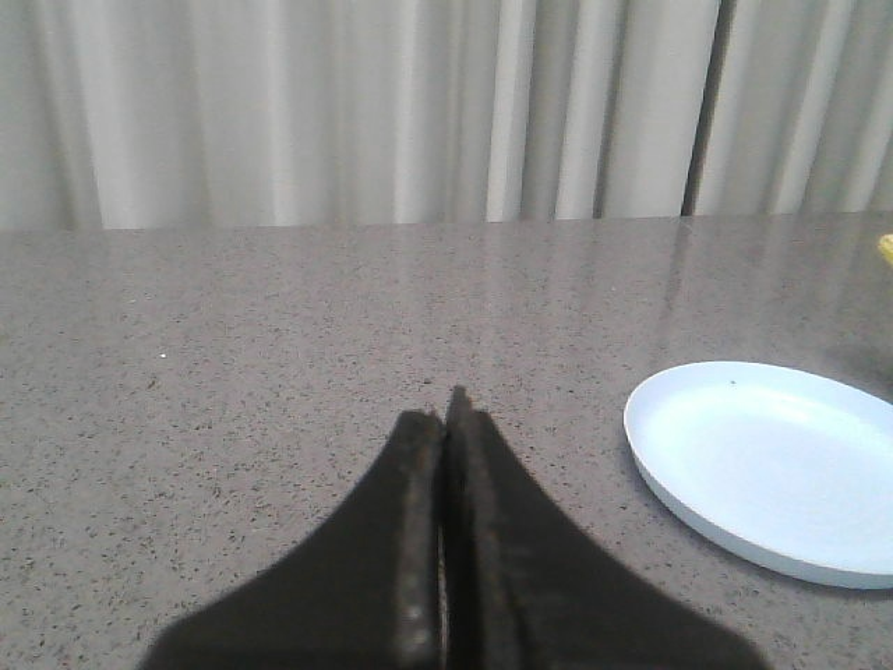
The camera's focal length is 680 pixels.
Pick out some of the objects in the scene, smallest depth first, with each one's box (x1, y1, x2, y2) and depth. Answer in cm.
1. white plate: [624, 362, 893, 589]; 38.8 cm
2. white curtain: [0, 0, 893, 229]; 66.3 cm

